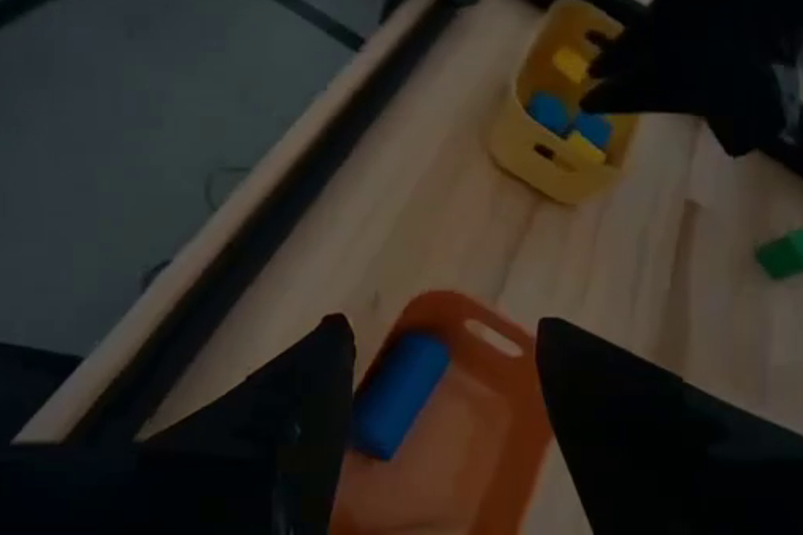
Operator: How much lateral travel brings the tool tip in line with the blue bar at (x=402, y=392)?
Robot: Left 13 millimeters
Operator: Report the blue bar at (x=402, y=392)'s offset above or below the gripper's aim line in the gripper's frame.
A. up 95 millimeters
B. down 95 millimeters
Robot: B
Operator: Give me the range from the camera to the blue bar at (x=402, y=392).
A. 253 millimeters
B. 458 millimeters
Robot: A
